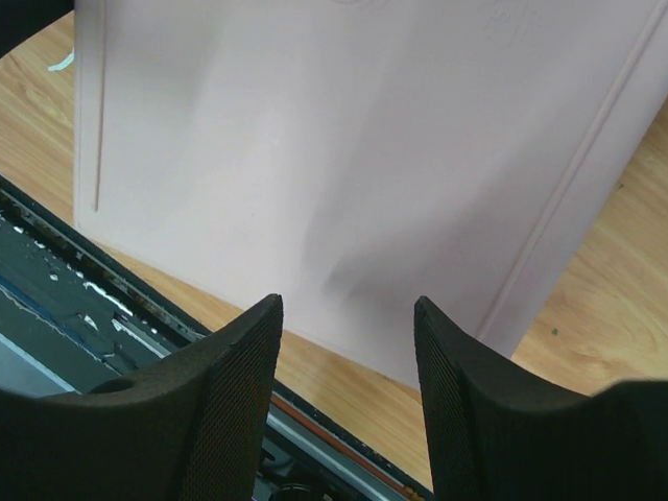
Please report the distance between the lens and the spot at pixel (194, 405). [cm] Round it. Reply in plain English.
That's 7 centimeters.
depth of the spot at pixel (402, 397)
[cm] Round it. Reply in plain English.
Somewhere near 28 centimeters.
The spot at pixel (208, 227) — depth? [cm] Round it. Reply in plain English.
Looks like 18 centimeters.
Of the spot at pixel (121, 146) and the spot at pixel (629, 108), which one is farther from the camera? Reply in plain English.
The spot at pixel (121, 146).
